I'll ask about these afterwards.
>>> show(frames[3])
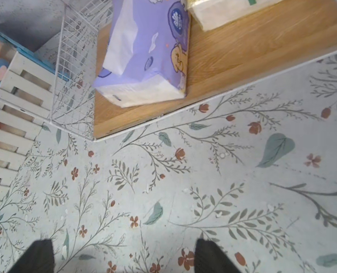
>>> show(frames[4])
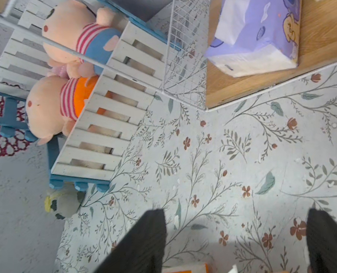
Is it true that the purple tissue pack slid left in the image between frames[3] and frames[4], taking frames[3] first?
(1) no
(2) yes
1
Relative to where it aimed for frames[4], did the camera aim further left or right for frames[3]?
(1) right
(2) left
1
